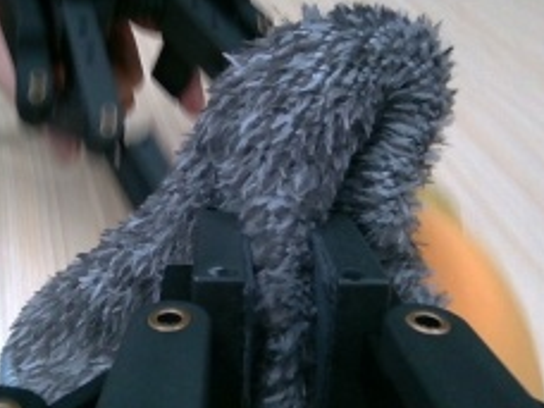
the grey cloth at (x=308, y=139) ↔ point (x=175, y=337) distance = 36 mm
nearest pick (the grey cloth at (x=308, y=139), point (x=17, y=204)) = the grey cloth at (x=308, y=139)
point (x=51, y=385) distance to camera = 84 mm
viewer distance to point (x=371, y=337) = 73 mm
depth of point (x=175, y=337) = 62 mm
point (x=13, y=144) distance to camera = 310 mm
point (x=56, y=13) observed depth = 154 mm
